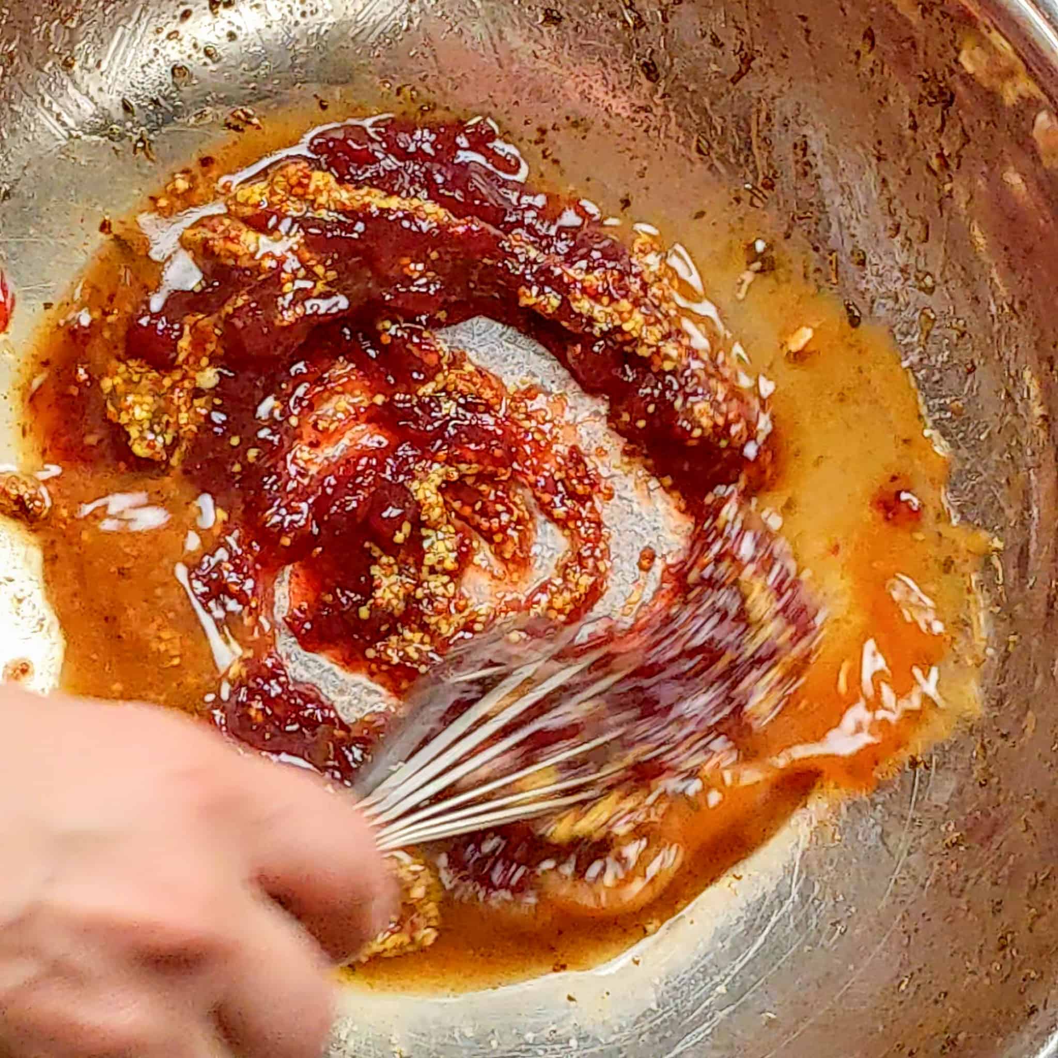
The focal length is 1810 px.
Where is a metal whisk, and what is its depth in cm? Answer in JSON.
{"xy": [602, 700], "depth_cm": 42.2}
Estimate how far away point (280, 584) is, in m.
0.43
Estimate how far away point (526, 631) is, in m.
0.43
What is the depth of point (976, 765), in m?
0.42
